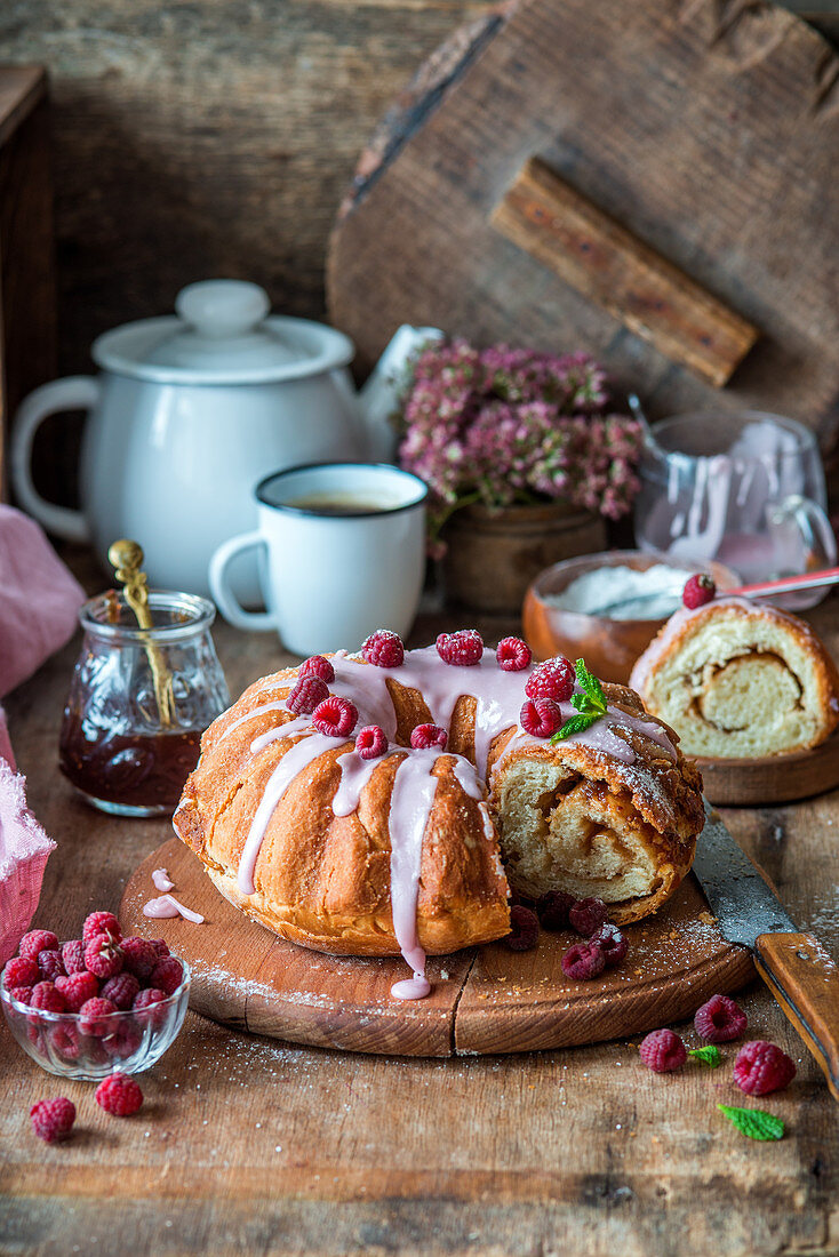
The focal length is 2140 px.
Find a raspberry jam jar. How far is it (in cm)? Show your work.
Location: (140, 703)
Opposite edges: (114, 814), (165, 592)
Apparent size = sqrt((165 - 114)^2 + (814 - 592)^2) = 228 px
True size ≈ 10.0 cm
Depth = focal length * true size / apparent size = 2140 * 10.0 / 228 = 93.9 cm
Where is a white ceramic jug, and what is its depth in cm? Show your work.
Location: (207, 426)
Opposite edges: (25, 505), (429, 328)
Apparent size = sqrt((429 - 25)^2 + (505 - 328)^2) = 441 px
True size ≈ 23.6 cm
Depth = focal length * true size / apparent size = 2140 * 23.6 / 441 = 114.5 cm
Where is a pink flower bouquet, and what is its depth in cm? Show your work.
Location: (516, 431)
Opposite edges: (402, 409), (639, 454)
Apparent size = sqrt((639 - 402)^2 + (454 - 409)^2) = 241 px
True size ≈ 12.8 cm
Depth = focal length * true size / apparent size = 2140 * 12.8 / 241 = 113.7 cm
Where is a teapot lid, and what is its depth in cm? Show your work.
Location: (223, 339)
Opposite edges: (95, 342), (349, 339)
Apparent size = sqrt((349 - 95)^2 + (342 - 339)^2) = 254 px
True size ≈ 13.6 cm
Depth = focal length * true size / apparent size = 2140 * 13.6 / 254 = 114.6 cm
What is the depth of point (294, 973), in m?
0.810
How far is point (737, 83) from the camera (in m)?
1.166
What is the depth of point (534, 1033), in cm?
78.7
